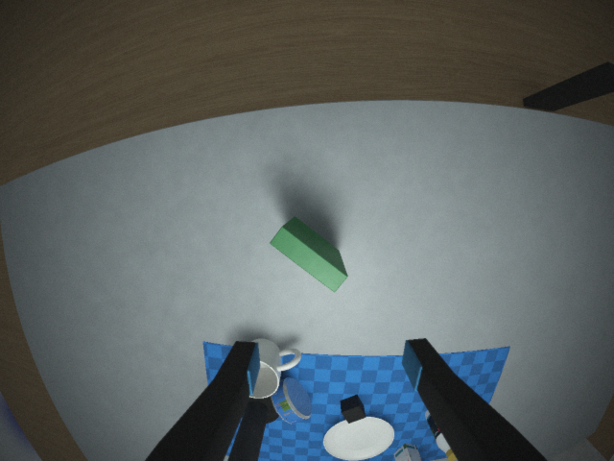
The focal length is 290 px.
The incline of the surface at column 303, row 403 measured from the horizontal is 90 degrees.
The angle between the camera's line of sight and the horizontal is 83 degrees.
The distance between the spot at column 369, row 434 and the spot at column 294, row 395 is 23.0 cm.
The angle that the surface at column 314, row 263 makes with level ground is 0 degrees.
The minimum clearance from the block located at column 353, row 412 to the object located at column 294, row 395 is 5.5 cm.
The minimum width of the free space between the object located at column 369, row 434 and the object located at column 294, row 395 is 8.1 cm.
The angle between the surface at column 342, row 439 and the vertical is 90 degrees.
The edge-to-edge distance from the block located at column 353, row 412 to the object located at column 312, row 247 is 27.5 cm.
